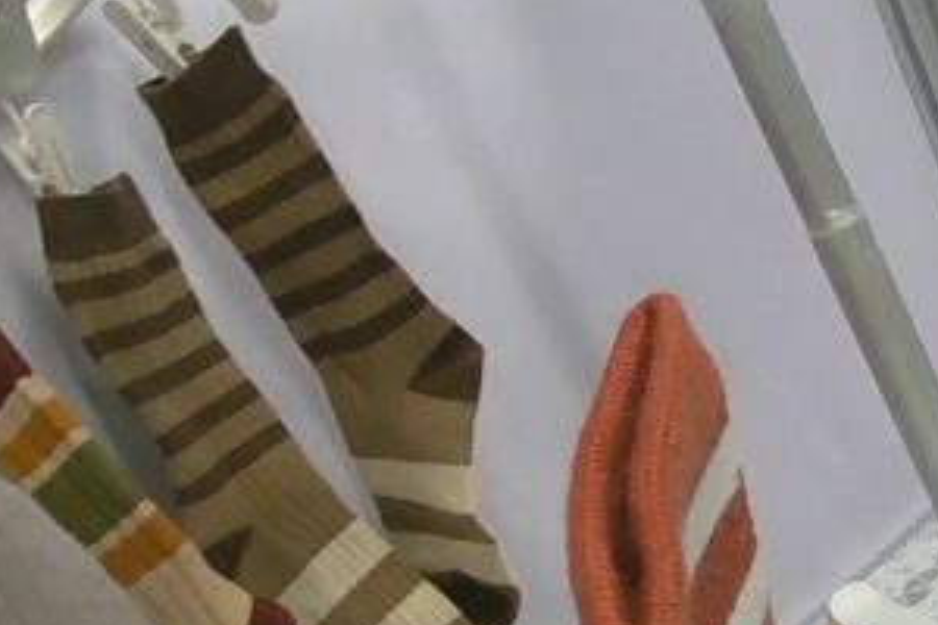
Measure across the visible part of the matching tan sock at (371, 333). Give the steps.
Actual size: about 28.4 cm
Edge pixels: (211, 48), (517, 593)
Size in pixels = sqrt((517 - 211)^2 + (593 - 48)^2) = 625 px
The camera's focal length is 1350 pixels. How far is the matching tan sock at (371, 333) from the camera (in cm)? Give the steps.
Distance from the camera = focal length * actual size / size in pixels = 1350 * 28.4 / 625 = 61.3 cm
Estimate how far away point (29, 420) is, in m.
0.507
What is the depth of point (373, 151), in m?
0.677
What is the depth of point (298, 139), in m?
0.570
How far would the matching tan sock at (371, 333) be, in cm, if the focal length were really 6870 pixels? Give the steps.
Distance from the camera = focal length * actual size / size in pixels = 6870 * 28.4 / 625 = 312.2 cm
